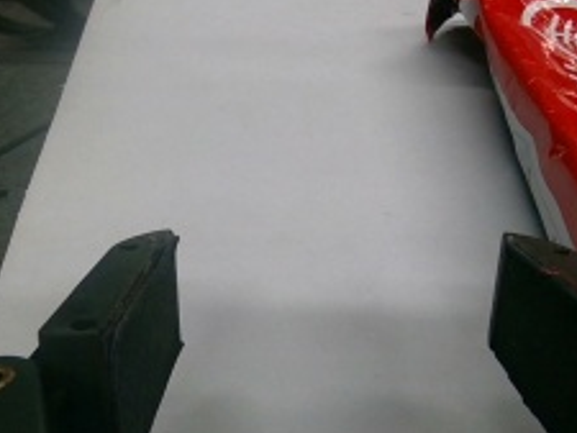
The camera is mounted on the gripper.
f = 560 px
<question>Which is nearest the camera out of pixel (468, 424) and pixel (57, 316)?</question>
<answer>Pixel (57, 316) is nearer.</answer>
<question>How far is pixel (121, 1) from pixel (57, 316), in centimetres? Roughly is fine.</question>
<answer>Roughly 18cm.</answer>
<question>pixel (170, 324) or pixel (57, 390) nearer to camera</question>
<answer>pixel (57, 390)</answer>
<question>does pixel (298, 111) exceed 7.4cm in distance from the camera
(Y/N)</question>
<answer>Y</answer>
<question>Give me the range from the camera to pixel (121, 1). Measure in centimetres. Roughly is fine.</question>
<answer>Pixel (121, 1) sits about 22cm away.</answer>
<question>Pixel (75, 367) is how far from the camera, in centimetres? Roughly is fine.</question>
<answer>About 7cm.</answer>
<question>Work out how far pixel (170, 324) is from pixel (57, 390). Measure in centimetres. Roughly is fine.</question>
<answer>Around 3cm, point to point.</answer>
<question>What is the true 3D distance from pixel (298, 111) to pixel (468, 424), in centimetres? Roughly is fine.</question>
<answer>That's roughly 10cm.</answer>
